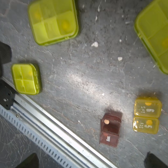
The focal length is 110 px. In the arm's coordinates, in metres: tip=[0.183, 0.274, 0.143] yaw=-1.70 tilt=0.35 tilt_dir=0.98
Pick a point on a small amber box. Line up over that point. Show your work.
Small amber box: at (147, 115)
Spot straight below the gripper: (116, 102)
Error right in the picture ≈ 0.055 m
Error up in the picture ≈ -0.008 m
Picture right, in the arm's axes = (cos(yaw), sin(yaw)) = (cos(-1.70), sin(-1.70)) = (-0.129, -0.992)
Picture up, in the arm's axes = (-sin(yaw), cos(yaw)) = (0.992, -0.129)
Move = error right × picture right + error up × picture up = 0.055 × (-0.129, -0.992) + (-0.008) × (0.992, -0.129) = (-0.015, -0.054) m
New position = tip + move = (0.183, 0.274) + (-0.015, -0.054) = (0.168, 0.220) m
Length of the move = √((-0.015)² + (-0.054)²) = 0.056 m
Lined up before moving (within 0.02 m)? 0.056 ≥ 0.02, so no
